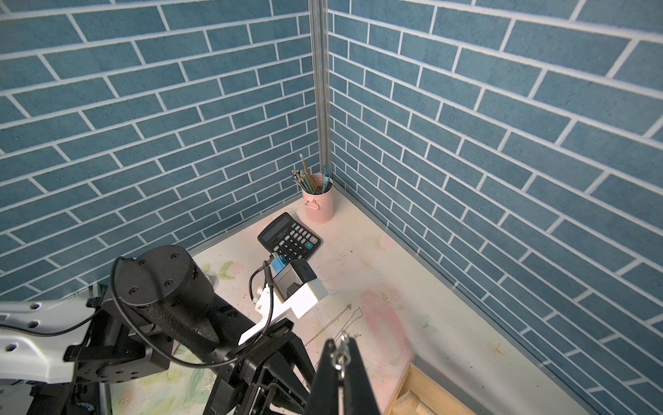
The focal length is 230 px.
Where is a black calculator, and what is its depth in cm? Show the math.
Pixel: (286, 238)
Edges: (269, 224), (309, 255)
Size in the image = √((309 − 269)² + (255 − 224)²) = 51 px
True size ≈ 14.8 cm
Distance from the camera = focal length × true size / size in the image = 230 × 14.8 / 51 = 66.7 cm
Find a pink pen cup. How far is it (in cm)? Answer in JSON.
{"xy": [318, 203], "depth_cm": 67.3}
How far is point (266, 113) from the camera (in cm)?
64.0
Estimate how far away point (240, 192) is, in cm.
72.8
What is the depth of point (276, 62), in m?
0.58
